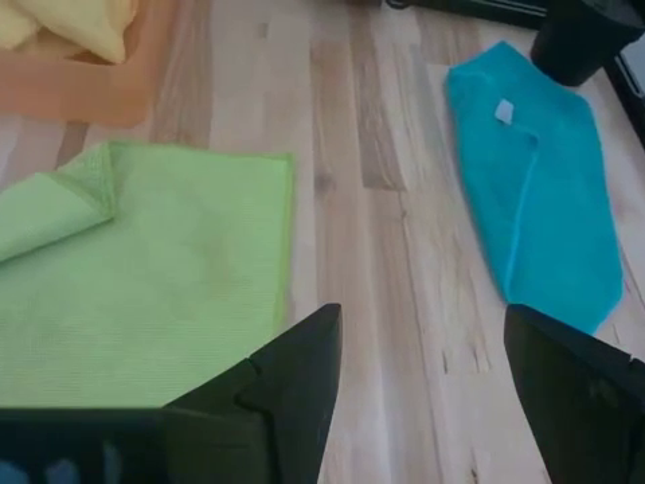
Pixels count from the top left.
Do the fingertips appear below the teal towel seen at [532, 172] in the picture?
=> yes
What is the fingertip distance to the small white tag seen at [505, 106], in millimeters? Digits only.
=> 396
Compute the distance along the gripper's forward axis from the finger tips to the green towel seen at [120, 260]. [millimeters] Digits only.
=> 179
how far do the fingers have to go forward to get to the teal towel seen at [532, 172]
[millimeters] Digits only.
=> 344
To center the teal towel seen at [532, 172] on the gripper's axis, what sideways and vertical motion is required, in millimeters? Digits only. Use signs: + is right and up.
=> [+139, -31]
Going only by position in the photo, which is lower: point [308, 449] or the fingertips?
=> point [308, 449]
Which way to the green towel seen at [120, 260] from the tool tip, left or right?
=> left
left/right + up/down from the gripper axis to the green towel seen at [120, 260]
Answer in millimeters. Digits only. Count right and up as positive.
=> [-193, -59]
